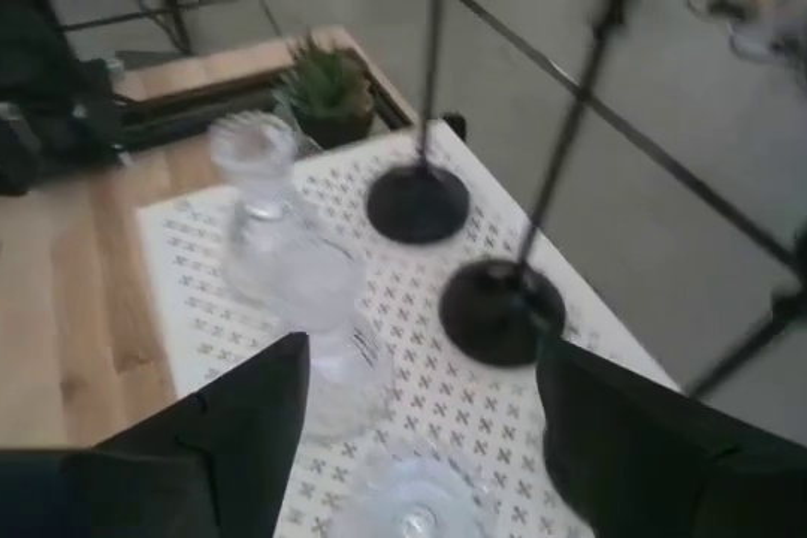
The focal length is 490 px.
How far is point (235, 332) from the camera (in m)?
0.260
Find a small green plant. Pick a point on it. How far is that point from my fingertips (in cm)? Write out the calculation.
Where the fingertips would meet: at (425, 353), depth ≈ 10.9 cm
Small green plant: at (323, 91), depth ≈ 50.4 cm
Forward = object depth - fingertip depth = 50.4 - 10.9 = 39.5 cm
Right of the fingertips ≈ -6.8 cm
Down from the fingertips ≈ -20.4 cm
Straight-line distance = √(forward² + right² + down²) = √(39.5² + (-6.8)² + (-20.4)²) = 45.0 cm
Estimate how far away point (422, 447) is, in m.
0.224
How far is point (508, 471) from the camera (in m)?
0.218
